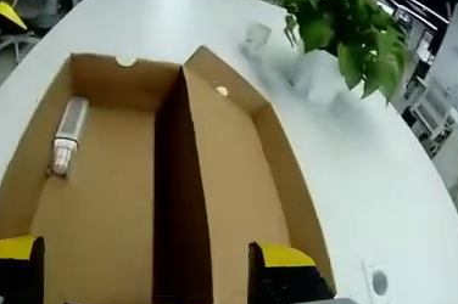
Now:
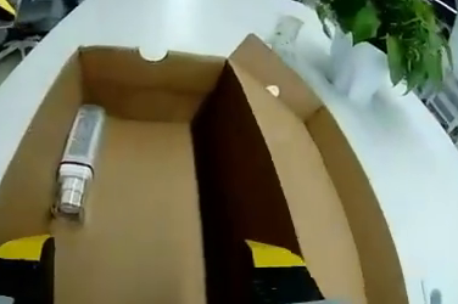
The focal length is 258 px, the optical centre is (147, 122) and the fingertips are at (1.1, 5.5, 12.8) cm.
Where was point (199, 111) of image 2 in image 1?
[161, 103]
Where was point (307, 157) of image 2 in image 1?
[242, 143]
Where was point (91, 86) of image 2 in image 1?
[80, 83]
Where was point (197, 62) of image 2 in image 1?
[160, 68]
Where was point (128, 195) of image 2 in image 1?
[102, 163]
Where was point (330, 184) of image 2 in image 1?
[266, 167]
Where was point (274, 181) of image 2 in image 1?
[197, 170]
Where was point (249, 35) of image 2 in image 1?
[200, 47]
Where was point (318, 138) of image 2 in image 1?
[261, 130]
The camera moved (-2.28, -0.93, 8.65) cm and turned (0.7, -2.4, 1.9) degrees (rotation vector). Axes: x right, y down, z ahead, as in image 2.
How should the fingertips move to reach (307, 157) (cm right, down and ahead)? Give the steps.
Same point in image 1: (242, 143)
Lens distortion: too large to triangulate
Estimated depth: about 21.5 cm
Right of the camera: about 15.6 cm
Down from the camera: about 3.4 cm
From the fingertips = (right, down, depth) - fingertips = (15.6, 3.4, 21.5) - (1.1, 5.5, 12.8) = (14.5, -2.1, 8.7) cm
Between the fingers? no
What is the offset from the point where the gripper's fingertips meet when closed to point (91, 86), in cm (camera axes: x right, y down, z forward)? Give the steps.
Same point in image 1: (80, 83)
Lens distortion: small
With the camera's turn undone = (80, 83) rotated by (-0.7, 2.4, -1.9) degrees = (90, 89)
Disparity in y = 89 - 86 = 3 px, too small to triangulate
Estimated depth: about 27.6 cm
Right of the camera: about -6.1 cm
Down from the camera: about -4.0 cm
From the fingertips = (right, down, depth) - fingertips = (-6.1, -4.0, 27.6) - (1.1, 5.5, 12.8) = (-7.2, -9.5, 14.8) cm
Between the fingers? no
